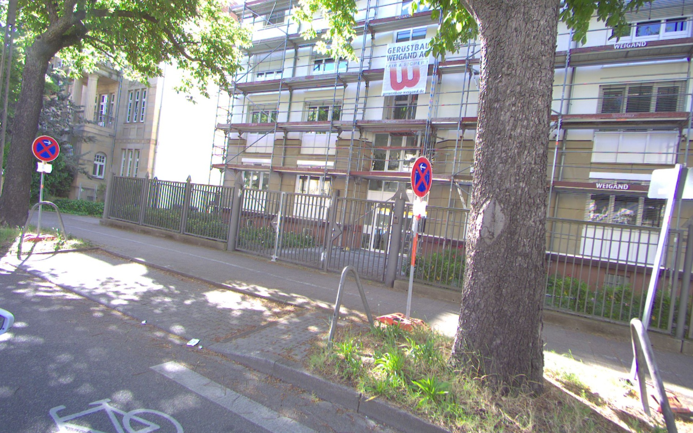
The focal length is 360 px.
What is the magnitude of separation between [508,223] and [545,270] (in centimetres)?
55

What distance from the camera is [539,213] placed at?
3170mm

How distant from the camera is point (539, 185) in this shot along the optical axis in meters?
3.16

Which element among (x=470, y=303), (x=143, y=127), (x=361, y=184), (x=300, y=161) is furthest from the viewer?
(x=143, y=127)

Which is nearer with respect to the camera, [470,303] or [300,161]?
[470,303]

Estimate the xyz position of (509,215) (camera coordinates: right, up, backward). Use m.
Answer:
(1.43, 0.09, -3.16)

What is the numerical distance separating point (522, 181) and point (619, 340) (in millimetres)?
4940

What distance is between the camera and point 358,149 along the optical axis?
15354mm

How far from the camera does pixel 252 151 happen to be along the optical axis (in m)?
19.2

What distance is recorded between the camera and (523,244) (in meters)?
3.16

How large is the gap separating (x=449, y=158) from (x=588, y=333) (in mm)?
8637

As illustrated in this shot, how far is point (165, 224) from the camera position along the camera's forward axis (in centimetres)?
1337

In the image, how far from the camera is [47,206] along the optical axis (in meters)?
18.7

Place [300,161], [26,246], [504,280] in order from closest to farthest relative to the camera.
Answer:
[504,280] → [26,246] → [300,161]

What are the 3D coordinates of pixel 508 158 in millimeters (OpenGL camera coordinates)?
(1435, 585, -3199)

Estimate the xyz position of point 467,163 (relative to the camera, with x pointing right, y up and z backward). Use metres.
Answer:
(4.16, 2.10, -12.43)

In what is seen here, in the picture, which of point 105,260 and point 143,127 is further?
point 143,127

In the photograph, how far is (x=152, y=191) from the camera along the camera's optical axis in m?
13.4

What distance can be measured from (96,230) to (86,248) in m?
5.00

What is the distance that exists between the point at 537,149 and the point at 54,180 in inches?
926

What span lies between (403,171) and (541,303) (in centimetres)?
1355

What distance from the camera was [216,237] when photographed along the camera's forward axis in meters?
12.1
